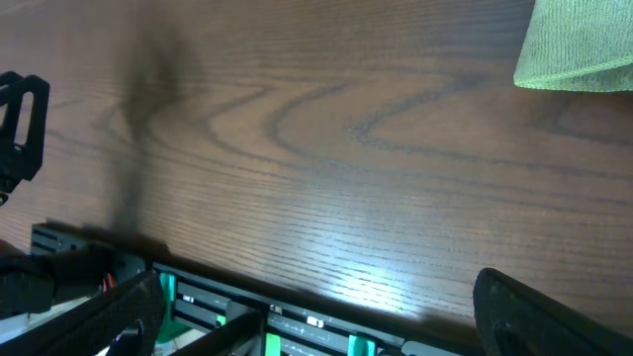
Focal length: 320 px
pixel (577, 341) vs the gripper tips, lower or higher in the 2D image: lower
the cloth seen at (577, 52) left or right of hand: right
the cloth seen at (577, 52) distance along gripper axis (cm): 13.5
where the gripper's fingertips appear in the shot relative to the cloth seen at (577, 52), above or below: below
